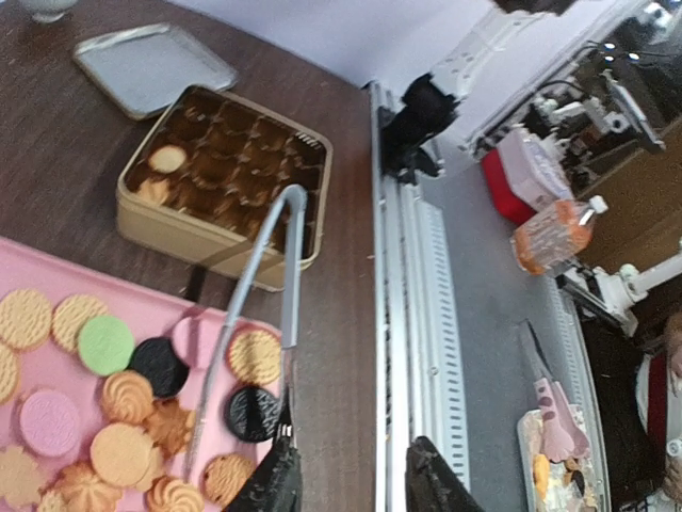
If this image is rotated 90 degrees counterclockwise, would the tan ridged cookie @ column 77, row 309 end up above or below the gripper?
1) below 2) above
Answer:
1
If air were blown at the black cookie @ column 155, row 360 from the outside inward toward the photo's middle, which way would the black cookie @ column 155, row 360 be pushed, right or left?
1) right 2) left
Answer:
1
